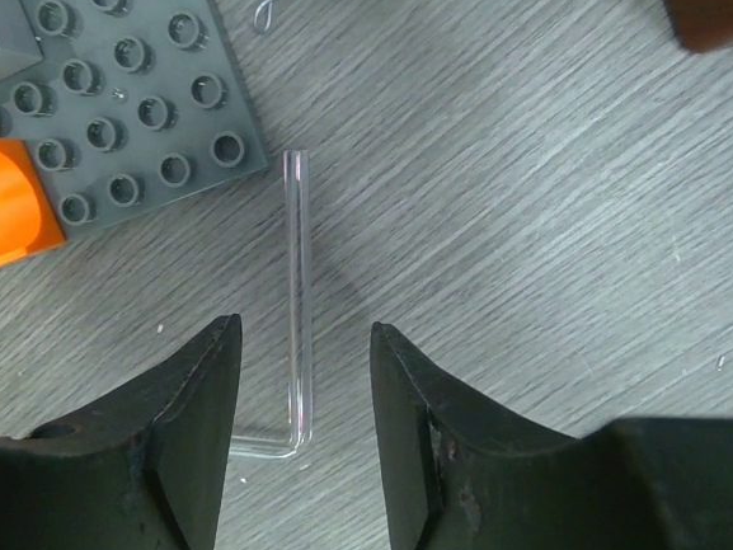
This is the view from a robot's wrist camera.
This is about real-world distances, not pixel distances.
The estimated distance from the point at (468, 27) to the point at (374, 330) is 8.4 cm.
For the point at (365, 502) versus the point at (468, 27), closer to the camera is the point at (468, 27).
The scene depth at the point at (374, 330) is 14.6 cm.
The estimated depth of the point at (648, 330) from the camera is 16.4 cm.
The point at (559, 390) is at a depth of 16.8 cm.
